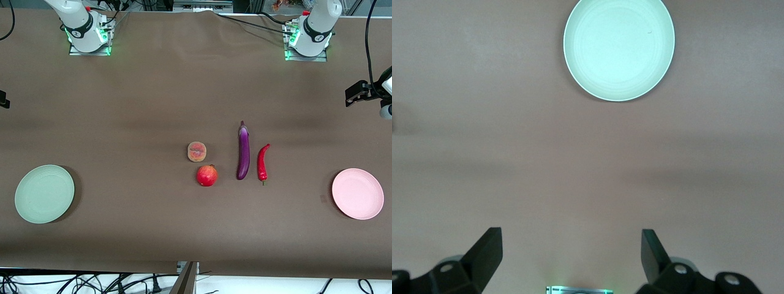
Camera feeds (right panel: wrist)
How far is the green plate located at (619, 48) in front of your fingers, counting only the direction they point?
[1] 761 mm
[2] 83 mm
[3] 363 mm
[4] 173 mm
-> 3
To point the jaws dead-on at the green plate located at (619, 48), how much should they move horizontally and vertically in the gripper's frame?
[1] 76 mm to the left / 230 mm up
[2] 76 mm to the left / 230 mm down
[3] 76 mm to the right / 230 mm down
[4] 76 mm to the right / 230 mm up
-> 4
